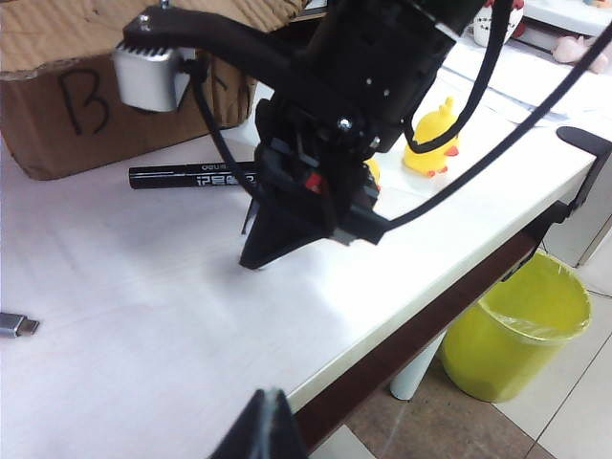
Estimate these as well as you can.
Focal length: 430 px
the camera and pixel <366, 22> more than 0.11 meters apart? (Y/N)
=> Y
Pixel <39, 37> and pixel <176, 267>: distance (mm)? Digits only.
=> 135
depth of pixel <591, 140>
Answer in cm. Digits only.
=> 43.0
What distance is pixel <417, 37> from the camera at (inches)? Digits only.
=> 6.8
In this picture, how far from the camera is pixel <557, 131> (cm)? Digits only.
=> 44.3
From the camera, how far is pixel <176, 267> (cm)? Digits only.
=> 26.1
